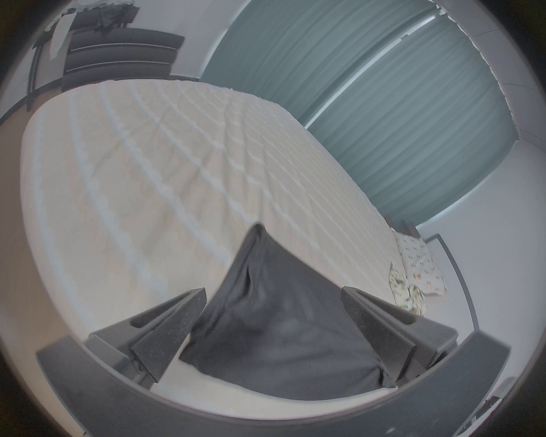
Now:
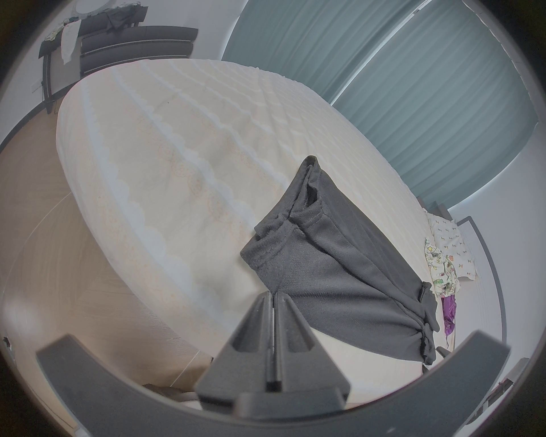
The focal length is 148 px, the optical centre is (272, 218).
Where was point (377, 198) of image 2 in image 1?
[339, 240]
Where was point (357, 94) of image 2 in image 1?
[332, 118]
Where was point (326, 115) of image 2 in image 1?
[297, 143]
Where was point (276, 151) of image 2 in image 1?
[222, 215]
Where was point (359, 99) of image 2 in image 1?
[334, 123]
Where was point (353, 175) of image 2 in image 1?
[314, 220]
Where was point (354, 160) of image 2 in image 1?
[318, 199]
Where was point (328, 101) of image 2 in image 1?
[304, 124]
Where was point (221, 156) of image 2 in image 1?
[156, 238]
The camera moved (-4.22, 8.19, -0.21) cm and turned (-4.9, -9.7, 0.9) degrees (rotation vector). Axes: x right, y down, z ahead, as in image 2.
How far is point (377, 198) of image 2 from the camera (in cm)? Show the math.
Match in image 1: (339, 240)
Lens distortion: too large to triangulate
Depth by eye ~ 35.8 cm
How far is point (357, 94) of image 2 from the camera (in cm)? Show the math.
Match in image 1: (332, 118)
Lens distortion: too large to triangulate
Depth by eye ~ 103.0 cm
